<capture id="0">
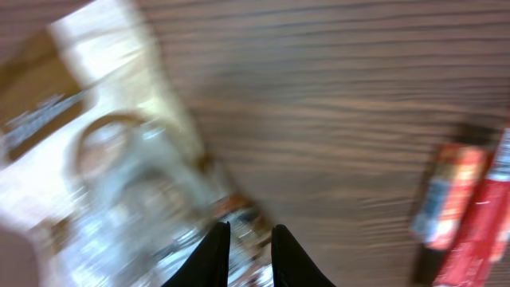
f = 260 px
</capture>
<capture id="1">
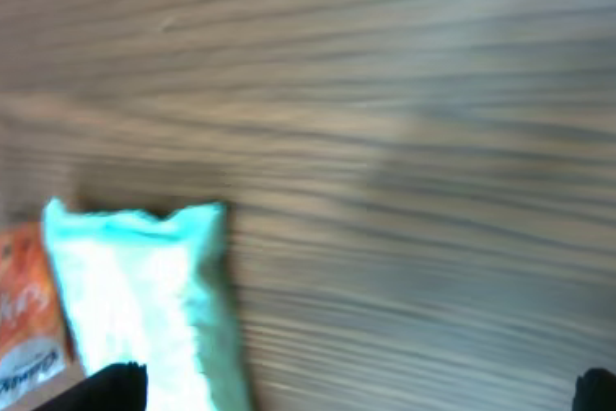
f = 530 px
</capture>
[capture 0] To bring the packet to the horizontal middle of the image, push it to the right.
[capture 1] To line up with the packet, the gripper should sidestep left.
